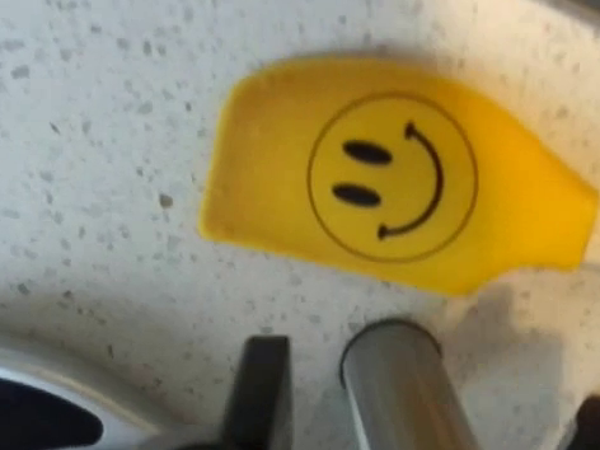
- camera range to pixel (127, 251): 11 inches
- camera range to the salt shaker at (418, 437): 9 inches
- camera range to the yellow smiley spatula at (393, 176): 11 inches
